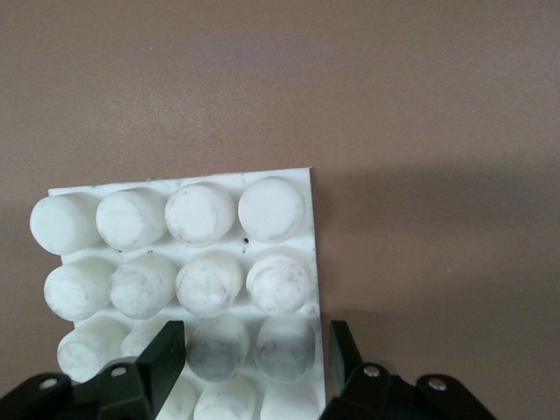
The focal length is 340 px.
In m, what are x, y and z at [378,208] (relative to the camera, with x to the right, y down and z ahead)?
(0.043, -0.001, 0.152)

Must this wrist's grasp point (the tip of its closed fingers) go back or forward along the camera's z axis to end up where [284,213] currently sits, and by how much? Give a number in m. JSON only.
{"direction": "back", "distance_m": 0.026}

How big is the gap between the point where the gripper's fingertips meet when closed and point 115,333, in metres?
0.07

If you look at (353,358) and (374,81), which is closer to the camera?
(353,358)

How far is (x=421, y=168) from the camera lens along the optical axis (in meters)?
0.15

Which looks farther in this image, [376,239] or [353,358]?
[376,239]

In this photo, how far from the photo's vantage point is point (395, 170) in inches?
5.85

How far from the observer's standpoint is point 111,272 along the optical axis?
162 mm

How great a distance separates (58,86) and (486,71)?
0.19 m

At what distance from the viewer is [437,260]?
0.501 feet

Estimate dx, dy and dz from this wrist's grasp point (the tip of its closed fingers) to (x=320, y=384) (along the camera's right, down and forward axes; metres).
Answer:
(0.030, 0.025, 0.001)

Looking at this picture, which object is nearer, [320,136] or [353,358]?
[353,358]

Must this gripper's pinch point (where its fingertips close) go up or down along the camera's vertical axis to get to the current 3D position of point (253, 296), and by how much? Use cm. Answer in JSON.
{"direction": "up", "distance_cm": 2.4}

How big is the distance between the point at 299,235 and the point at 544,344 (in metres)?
0.12

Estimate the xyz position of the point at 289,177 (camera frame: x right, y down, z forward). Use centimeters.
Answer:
(0.3, -1.5, 15.1)

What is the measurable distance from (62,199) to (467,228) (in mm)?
179

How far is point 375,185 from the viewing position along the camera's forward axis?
0.494ft

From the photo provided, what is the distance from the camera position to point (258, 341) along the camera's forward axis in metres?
0.15

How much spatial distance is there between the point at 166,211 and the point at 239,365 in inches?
3.00

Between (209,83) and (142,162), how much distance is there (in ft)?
0.16

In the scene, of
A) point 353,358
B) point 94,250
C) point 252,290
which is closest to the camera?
point 353,358

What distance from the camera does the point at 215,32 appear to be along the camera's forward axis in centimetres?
14.8

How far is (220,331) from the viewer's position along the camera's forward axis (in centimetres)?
15.4

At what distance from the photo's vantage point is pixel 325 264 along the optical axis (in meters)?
0.16

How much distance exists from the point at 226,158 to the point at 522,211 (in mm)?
133

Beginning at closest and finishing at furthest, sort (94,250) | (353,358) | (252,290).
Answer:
(353,358), (252,290), (94,250)

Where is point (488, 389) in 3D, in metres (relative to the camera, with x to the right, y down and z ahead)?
(0.098, 0.085, 0.159)
